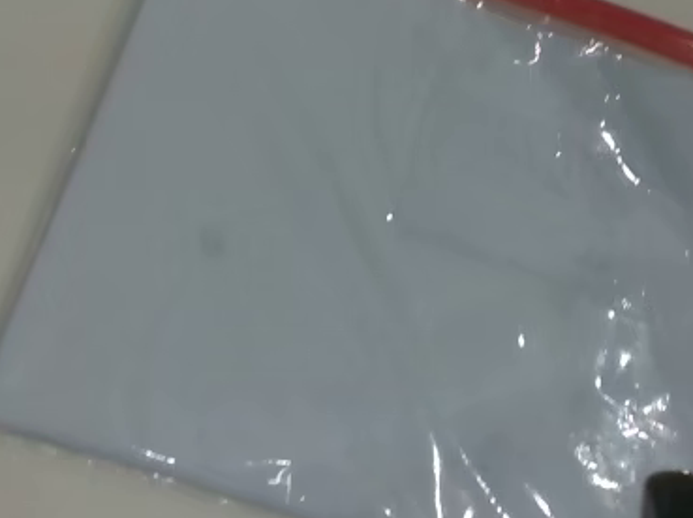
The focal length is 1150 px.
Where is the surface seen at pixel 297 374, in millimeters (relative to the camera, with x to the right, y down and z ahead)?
(-17, 41, 404)

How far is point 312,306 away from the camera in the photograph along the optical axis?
412 mm

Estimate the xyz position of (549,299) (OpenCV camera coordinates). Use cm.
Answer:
(7.5, 1.5, 42.0)

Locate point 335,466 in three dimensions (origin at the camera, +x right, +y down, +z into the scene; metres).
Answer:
(-0.004, 0.072, 0.399)

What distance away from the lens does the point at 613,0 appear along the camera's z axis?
0.441m

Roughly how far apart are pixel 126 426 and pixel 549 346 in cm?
15.1

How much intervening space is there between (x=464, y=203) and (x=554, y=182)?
0.035 metres

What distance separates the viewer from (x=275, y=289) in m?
0.410

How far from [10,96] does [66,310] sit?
0.249 ft

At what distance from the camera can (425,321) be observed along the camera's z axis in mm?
417

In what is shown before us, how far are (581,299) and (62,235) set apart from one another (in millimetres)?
184

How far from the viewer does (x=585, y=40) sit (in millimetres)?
435

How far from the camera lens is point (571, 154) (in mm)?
428

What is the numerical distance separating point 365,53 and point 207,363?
0.413ft

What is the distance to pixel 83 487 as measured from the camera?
378 mm

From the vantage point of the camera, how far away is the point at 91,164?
40.7 cm

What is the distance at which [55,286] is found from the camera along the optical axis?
39.3 cm

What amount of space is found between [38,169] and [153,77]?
0.166 feet
